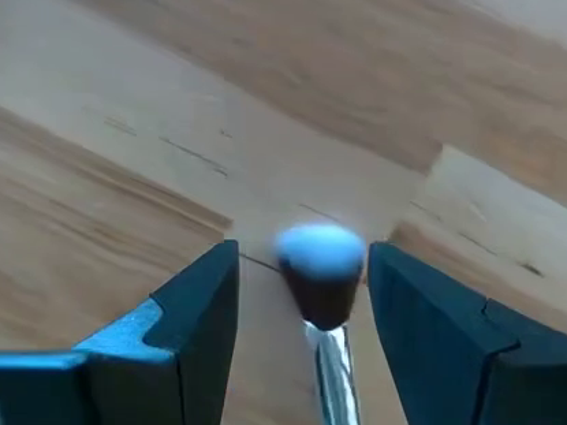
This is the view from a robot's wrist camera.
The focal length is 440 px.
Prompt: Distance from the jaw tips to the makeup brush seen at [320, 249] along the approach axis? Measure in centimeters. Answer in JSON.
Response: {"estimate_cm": 0.9}

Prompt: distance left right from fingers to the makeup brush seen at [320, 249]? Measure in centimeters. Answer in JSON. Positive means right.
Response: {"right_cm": 0.3}

